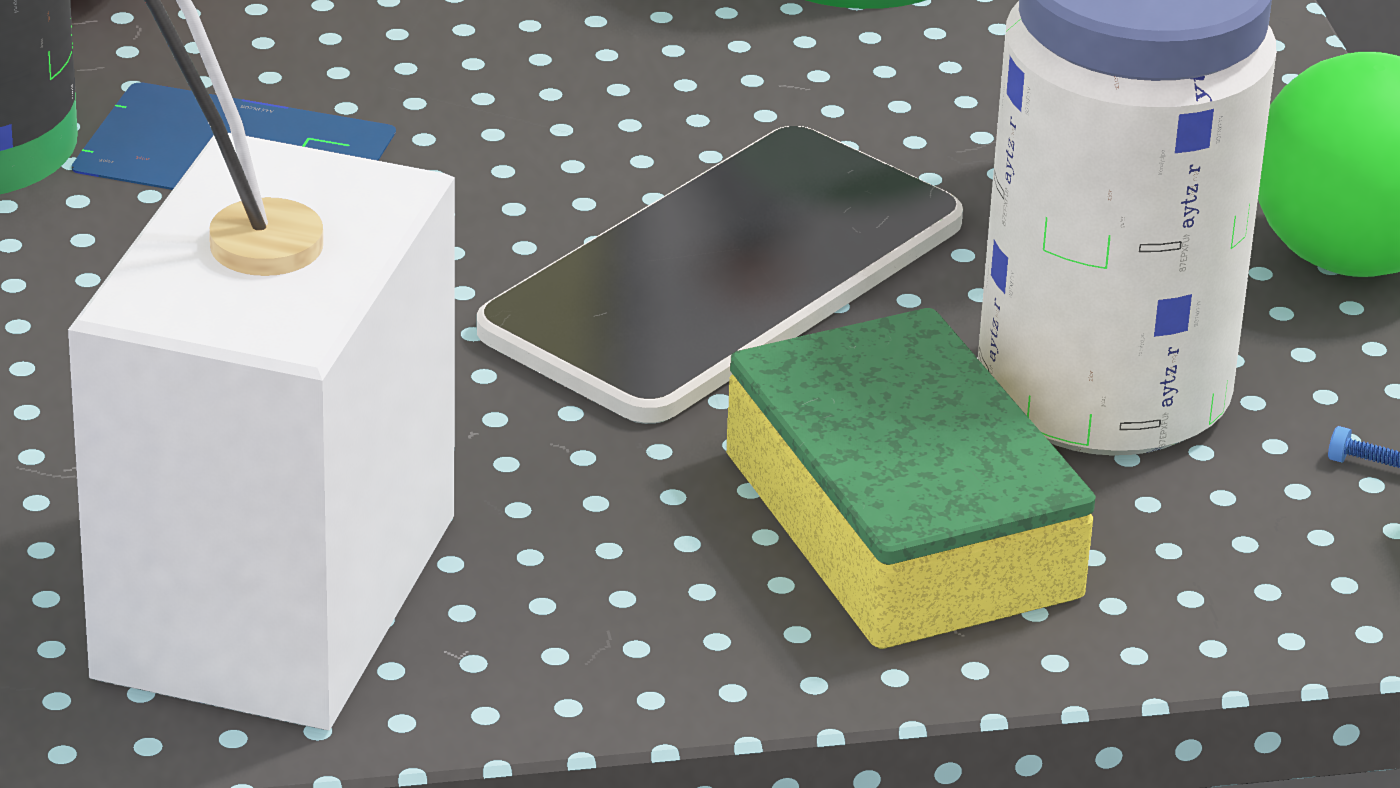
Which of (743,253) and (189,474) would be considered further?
(743,253)

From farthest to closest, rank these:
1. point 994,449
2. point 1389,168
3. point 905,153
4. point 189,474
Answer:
point 905,153, point 1389,168, point 994,449, point 189,474

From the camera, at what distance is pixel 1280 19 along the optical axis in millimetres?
1394

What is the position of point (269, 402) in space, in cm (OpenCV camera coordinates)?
(-10.2, 0.2, 103.0)

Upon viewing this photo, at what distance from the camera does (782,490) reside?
3.783ft

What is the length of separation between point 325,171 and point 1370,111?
31.8 cm

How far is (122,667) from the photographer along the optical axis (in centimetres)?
109.1

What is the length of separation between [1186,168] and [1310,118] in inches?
4.49

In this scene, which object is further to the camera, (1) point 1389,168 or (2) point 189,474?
(1) point 1389,168

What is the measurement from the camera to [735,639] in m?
1.121

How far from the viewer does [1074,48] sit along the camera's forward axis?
1.124m

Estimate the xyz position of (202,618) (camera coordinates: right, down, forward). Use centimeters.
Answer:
(-12.3, 5.6, 107.4)

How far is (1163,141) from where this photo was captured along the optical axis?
1129 mm

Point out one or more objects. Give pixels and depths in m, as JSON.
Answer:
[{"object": "phone", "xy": [718, 272], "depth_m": 1.247}, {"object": "ball", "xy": [1337, 164], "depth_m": 1.231}]

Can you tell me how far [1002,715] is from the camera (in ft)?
3.607

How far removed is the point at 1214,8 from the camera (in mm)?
1125

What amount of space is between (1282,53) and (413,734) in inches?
17.07

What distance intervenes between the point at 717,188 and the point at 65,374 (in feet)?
0.672
